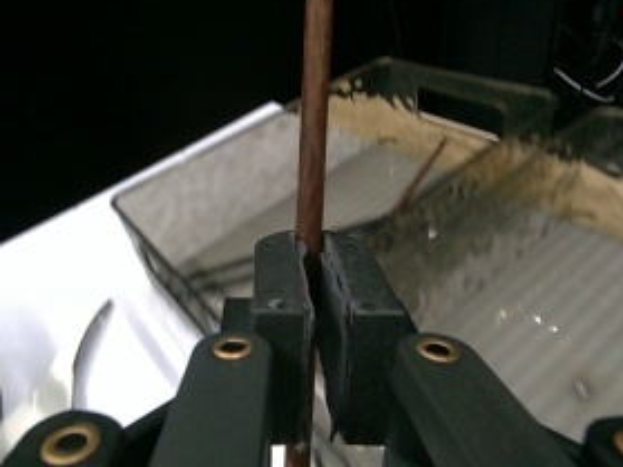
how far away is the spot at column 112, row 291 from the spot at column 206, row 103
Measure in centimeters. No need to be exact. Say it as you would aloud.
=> sixty-five centimetres
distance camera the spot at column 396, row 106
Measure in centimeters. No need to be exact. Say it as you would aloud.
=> forty-three centimetres
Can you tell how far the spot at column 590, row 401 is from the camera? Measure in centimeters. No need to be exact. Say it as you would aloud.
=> twenty-five centimetres
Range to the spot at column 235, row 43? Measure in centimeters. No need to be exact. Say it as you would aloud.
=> ninety-two centimetres
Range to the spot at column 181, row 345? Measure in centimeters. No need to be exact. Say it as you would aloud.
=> thirty-one centimetres
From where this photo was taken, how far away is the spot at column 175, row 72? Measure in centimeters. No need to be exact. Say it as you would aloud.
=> eighty-seven centimetres
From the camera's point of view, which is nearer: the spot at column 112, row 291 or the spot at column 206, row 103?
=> the spot at column 112, row 291
